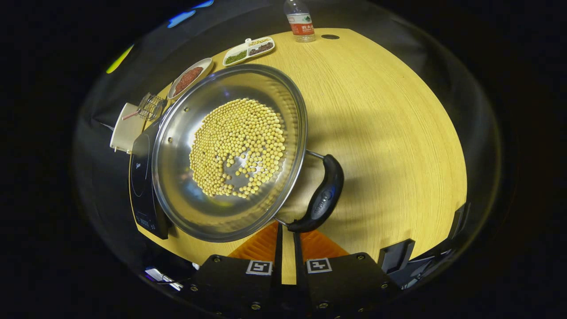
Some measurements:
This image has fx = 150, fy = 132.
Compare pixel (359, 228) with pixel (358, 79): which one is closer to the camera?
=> pixel (359, 228)
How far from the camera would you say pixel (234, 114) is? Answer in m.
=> 0.22 meters
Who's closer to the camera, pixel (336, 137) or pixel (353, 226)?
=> pixel (353, 226)
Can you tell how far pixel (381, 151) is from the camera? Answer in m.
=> 0.16 meters
